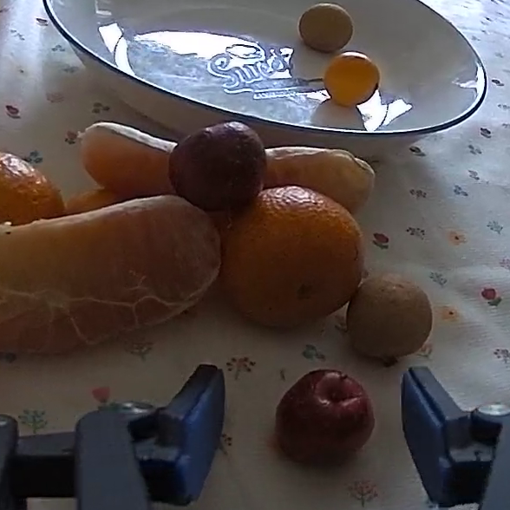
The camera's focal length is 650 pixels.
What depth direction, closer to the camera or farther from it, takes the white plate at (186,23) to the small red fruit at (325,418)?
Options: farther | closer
closer
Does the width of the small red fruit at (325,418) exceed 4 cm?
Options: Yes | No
No
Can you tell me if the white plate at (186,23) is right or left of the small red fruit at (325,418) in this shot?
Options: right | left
left
